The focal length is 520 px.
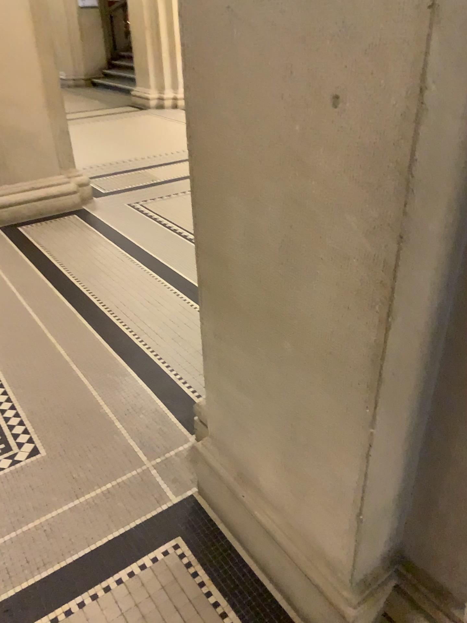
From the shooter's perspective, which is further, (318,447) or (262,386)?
(262,386)

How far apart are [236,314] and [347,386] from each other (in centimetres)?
37

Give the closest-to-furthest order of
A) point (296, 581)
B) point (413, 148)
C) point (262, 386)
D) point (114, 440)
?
point (413, 148)
point (262, 386)
point (296, 581)
point (114, 440)

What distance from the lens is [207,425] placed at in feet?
5.40

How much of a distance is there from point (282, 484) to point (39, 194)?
3.76 metres

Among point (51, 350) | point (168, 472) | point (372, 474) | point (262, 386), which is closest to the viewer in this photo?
point (372, 474)

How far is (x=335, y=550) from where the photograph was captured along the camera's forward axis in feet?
4.04

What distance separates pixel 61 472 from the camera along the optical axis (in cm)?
193

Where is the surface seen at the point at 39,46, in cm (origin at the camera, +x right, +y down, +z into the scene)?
(-150, -200, 400)

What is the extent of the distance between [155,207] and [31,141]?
1.12 m

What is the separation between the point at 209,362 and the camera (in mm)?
1488

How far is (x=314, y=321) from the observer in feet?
3.41

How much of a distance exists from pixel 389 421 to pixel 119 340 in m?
1.92

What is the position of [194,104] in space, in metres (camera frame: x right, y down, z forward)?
(-0.08, -0.44, 1.14)

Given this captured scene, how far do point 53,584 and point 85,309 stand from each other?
172cm

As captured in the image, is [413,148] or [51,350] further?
[51,350]

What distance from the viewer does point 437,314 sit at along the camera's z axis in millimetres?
972

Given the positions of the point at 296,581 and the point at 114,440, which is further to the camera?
the point at 114,440

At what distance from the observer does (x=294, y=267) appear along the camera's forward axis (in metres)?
1.03

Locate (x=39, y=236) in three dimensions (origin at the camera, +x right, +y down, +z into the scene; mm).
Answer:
(-1534, -544, 4090)

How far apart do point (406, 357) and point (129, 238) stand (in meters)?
3.22

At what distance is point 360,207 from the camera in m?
0.84

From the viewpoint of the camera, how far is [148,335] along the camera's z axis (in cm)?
272
